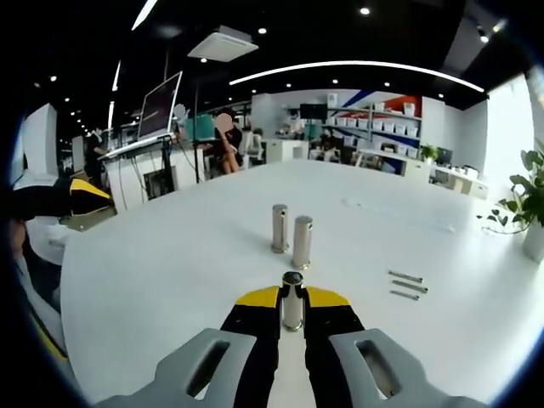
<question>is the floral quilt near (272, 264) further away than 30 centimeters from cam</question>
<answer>I can't find the floral quilt in this picture.</answer>
<question>Which of the cotter pins near (407, 285) or the surface at (344, 173) is the shorter distance from the camera? Use a full sentence.</question>
<answer>Of the surface at (344, 173) and the cotter pins near (407, 285), the one nearer the lens is the cotter pins near (407, 285).</answer>
